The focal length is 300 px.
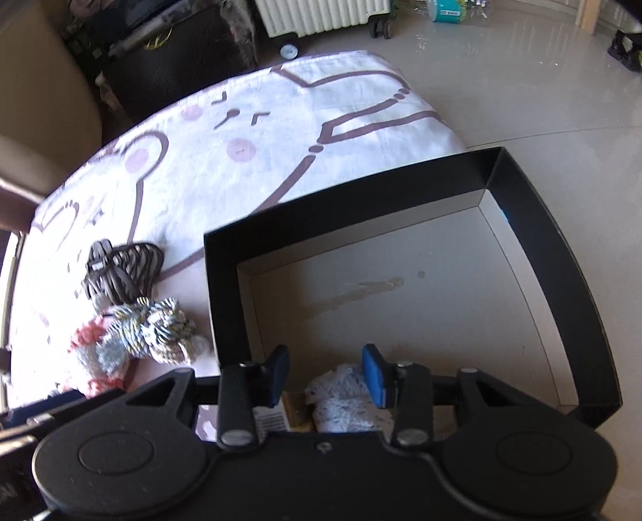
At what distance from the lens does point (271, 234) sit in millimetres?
181

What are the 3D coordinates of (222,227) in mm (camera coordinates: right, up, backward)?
(-60, 29, -164)

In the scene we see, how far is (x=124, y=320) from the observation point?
19.6 centimetres

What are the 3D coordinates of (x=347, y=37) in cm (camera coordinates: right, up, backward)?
(5.8, 69.4, -65.2)

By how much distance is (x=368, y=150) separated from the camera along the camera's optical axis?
252mm

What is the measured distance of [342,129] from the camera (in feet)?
0.883

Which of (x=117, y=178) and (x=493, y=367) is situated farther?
(x=117, y=178)

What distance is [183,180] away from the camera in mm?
285

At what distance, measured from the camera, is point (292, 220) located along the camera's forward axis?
0.579ft

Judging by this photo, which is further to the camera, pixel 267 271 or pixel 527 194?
pixel 267 271

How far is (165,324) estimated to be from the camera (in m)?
0.187

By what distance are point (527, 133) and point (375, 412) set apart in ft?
1.940

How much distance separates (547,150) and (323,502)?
2.081 feet

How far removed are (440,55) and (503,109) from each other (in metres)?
0.252

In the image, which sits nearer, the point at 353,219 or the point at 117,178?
the point at 353,219

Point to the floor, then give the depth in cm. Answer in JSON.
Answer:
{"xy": [522, 80], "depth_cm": 49.8}

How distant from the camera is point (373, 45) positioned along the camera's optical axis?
2.024ft

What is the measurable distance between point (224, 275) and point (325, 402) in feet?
0.307
